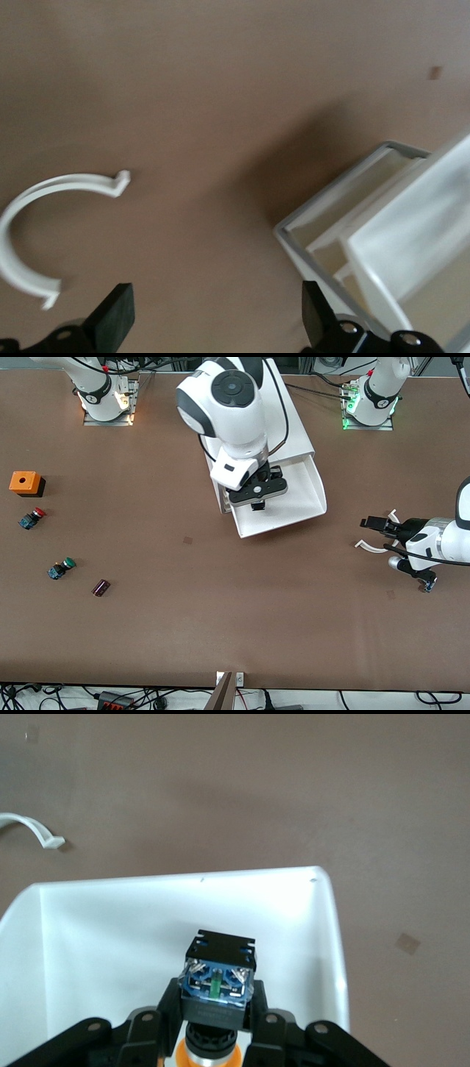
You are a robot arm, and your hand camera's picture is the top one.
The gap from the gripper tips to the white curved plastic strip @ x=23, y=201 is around 26.4cm.
